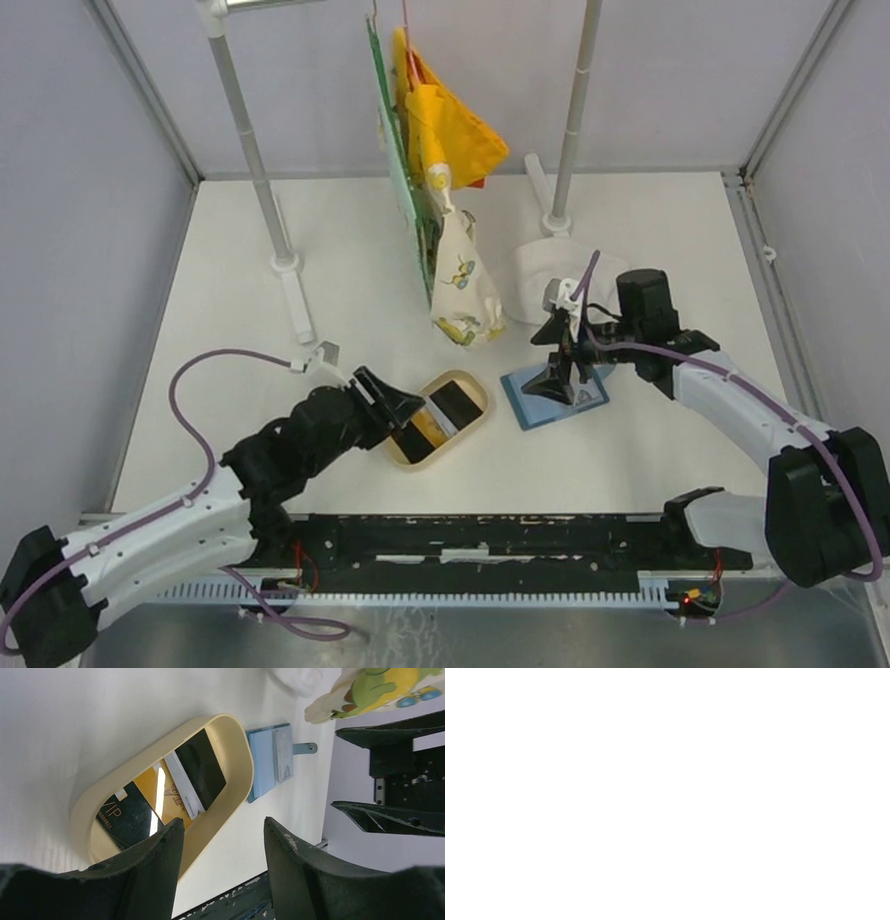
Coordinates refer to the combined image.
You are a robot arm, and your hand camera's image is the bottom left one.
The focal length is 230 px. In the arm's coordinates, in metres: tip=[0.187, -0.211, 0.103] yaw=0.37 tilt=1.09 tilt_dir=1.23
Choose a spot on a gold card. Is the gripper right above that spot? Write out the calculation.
Gold card: at (158, 796)
Going straight down, the gripper lands at: (147, 806)
Error right in the picture ≈ 0.011 m
Error up in the picture ≈ 0.007 m
Picture right, in the arm's axes = (cos(yaw), sin(yaw)) = (cos(0.37), sin(0.37)) = (0.932, 0.362)
Picture up, in the arm's axes = (-sin(yaw), cos(yaw)) = (-0.362, 0.932)
Move = error right × picture right + error up × picture up = 0.011 × (0.932, 0.362) + 0.007 × (-0.362, 0.932) = (0.008, 0.011) m
New position = tip + move = (0.187, -0.211) + (0.008, 0.011) = (0.195, -0.200) m
Distance to move = √(0.008² + 0.011²) = 0.014 m
Lined up (within 0.02 m)? 0.014 < 0.02, so yes
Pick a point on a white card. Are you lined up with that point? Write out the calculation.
White card: at (180, 786)
Going straight down, the gripper lands at: (147, 806)
Error right in the picture ≈ 0.035 m
Error up in the picture ≈ 0.015 m
Picture right, in the arm's axes = (cos(yaw), sin(yaw)) = (cos(0.37), sin(0.37)) = (0.932, 0.362)
Picture up, in the arm's axes = (-sin(yaw), cos(yaw)) = (-0.362, 0.932)
Move = error right × picture right + error up × picture up = 0.035 × (0.932, 0.362) + 0.015 × (-0.362, 0.932) = (0.027, 0.027) m
New position = tip + move = (0.187, -0.211) + (0.027, 0.027) = (0.214, -0.184) m
Distance to move = √(0.027² + 0.027²) = 0.038 m
Lined up (within 0.02 m)? 0.038 ≥ 0.02, so no
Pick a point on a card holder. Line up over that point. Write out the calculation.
Card holder: at (265, 762)
Going straight down, the gripper lands at: (147, 806)
Error right in the picture ≈ 0.203 m
Error up in the picture ≈ 0.037 m
Picture right, in the arm's axes = (cos(yaw), sin(yaw)) = (cos(0.37), sin(0.37)) = (0.932, 0.362)
Picture up, in the arm's axes = (-sin(yaw), cos(yaw)) = (-0.362, 0.932)
Move = error right × picture right + error up × picture up = 0.203 × (0.932, 0.362) + 0.037 × (-0.362, 0.932) = (0.176, 0.108) m
New position = tip + move = (0.187, -0.211) + (0.176, 0.108) = (0.363, -0.103) m
Distance to move = √(0.176² + 0.108²) = 0.206 m
Lined up to begin with (within 0.02 m)? 0.206 ≥ 0.02, so no
